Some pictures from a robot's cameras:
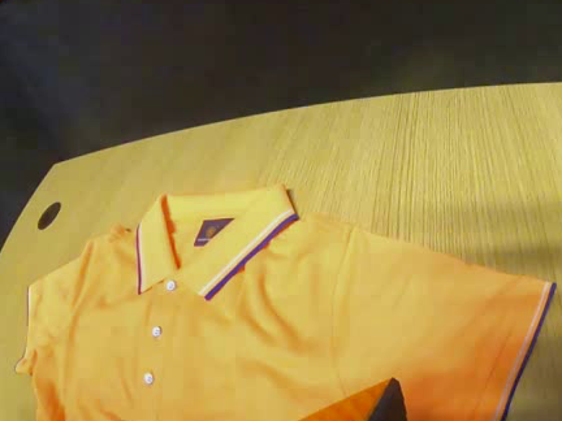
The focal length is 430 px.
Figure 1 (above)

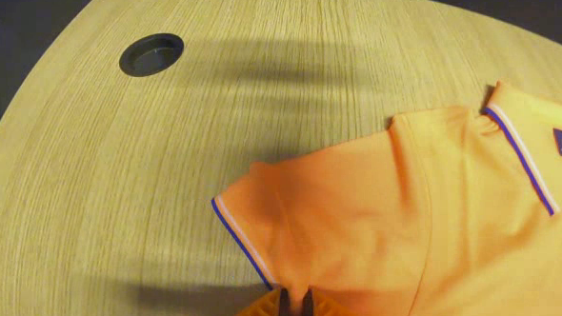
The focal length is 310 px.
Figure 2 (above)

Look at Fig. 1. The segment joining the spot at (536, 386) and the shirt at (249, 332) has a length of nineteen centimetres.
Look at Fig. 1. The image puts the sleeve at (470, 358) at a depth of twenty centimetres.
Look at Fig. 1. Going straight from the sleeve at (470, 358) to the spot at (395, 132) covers twenty-five centimetres.
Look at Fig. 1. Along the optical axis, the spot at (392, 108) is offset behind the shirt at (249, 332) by thirteen centimetres.
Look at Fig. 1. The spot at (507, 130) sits thirty-two centimetres from the camera.
